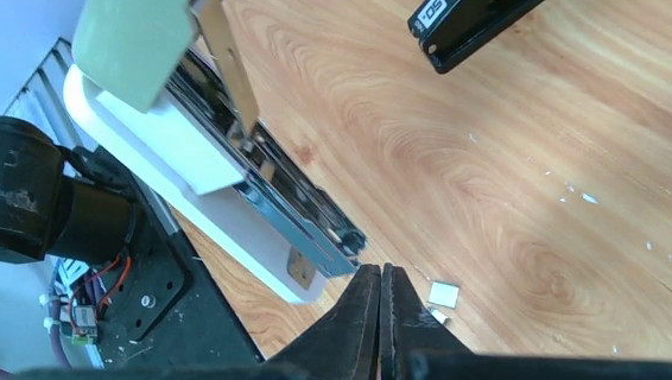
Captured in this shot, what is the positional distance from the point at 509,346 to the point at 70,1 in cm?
60.1

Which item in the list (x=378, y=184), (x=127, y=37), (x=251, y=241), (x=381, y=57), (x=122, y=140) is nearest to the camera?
(x=127, y=37)

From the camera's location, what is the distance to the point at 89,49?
107 millimetres

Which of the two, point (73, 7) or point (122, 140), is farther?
point (73, 7)

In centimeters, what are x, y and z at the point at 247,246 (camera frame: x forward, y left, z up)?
(15.9, 2.7, -1.7)

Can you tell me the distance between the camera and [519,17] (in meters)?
0.318

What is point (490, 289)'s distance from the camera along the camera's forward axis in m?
0.274

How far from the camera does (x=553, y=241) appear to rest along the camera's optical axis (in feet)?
0.866

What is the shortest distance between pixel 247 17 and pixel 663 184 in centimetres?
36.0

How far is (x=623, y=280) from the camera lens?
23.9 centimetres

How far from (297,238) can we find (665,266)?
18.9 cm

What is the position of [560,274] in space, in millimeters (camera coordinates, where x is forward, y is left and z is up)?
(256, -119, -45)

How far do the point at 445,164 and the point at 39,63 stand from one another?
0.542 metres

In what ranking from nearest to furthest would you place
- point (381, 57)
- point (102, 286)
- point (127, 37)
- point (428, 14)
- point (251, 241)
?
point (127, 37), point (251, 241), point (428, 14), point (381, 57), point (102, 286)

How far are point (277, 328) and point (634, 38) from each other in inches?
11.06

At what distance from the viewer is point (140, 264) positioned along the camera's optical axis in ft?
1.392

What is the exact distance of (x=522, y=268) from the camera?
0.879 ft

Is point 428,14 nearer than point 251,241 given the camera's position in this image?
No

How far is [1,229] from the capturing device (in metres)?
0.338

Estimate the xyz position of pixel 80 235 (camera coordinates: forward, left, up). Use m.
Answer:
(0.400, 0.192, -0.035)

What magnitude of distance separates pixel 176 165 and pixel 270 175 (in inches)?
1.05

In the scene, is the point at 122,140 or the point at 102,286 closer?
the point at 122,140

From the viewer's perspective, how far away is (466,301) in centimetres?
28.0
